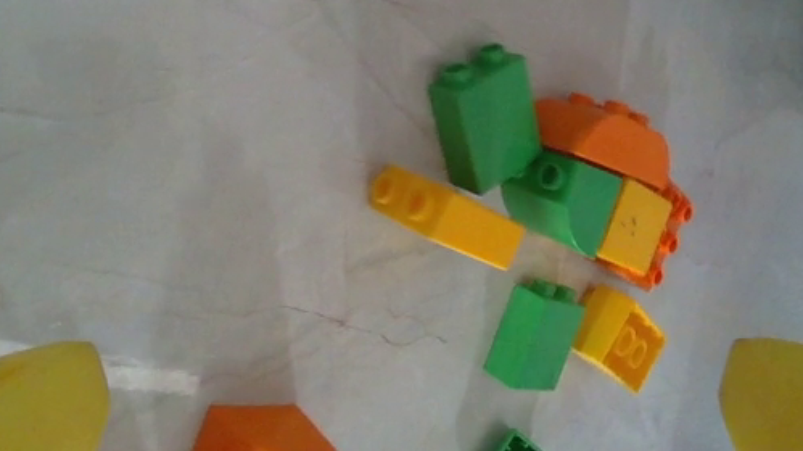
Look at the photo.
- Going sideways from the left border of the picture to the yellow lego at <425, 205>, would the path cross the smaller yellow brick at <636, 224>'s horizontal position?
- No
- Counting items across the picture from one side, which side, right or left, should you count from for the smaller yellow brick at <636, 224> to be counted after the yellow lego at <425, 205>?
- Left
